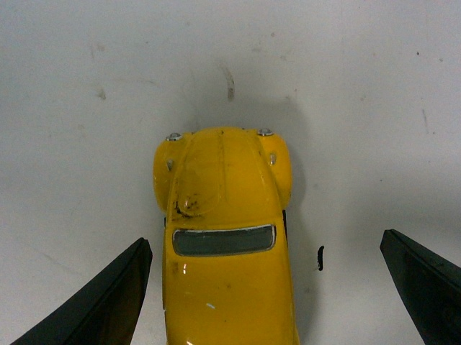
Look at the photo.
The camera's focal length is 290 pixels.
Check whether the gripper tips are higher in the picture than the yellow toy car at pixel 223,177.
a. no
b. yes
a.
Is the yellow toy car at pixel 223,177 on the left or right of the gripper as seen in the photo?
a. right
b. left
b.
